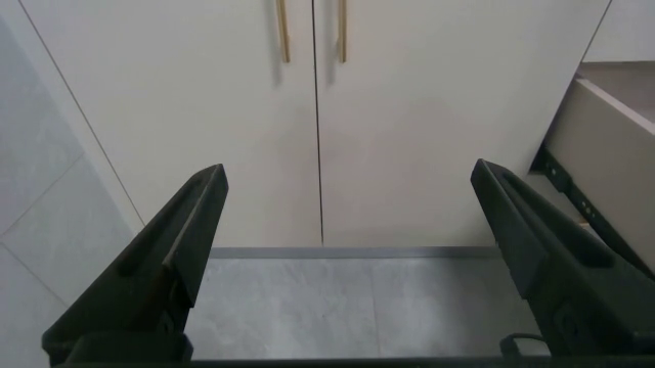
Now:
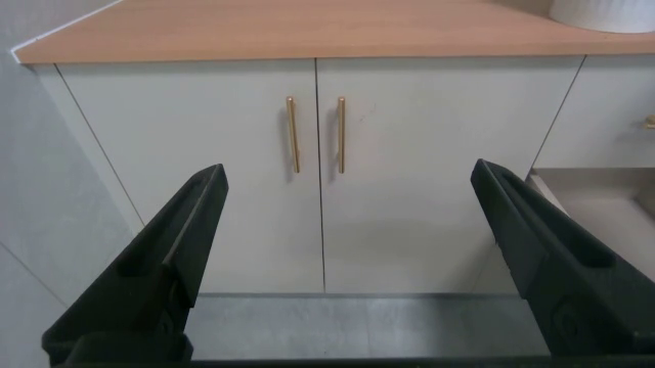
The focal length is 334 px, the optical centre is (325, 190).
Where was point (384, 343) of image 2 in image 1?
[392, 307]
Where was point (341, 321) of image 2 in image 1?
[342, 283]
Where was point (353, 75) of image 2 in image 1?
out of view
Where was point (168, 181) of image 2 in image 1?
[130, 85]
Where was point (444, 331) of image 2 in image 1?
[461, 294]
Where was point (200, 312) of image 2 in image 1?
hidden
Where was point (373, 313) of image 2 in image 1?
[378, 274]
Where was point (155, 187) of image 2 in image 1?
[115, 95]
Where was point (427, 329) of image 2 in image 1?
[441, 292]
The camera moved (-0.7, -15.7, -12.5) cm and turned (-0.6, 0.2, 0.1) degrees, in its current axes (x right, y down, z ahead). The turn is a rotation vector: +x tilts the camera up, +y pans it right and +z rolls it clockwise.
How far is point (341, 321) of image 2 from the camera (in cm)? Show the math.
In image 1: (342, 283)
Lens distortion: small
With the camera's turn undone = (342, 283) rotated by (0.6, -0.2, -0.1) degrees = (341, 279)
Shift in y = 279 − 321 = -42 px
Pixels from centre = 279 − 190 = 89 px
Depth = (focal length × move down − pixels from centre × move ahead) / shift = (334 × (-15.7) − 89 × (-12.5)) / (-42) = (-5243.8 − (-1112.5)) / (-42) = -4131.3 / (-42) = 98.4 cm
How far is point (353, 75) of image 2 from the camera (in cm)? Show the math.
In image 1: out of view, so can't triangulate
Depth ≈ 50.3 cm
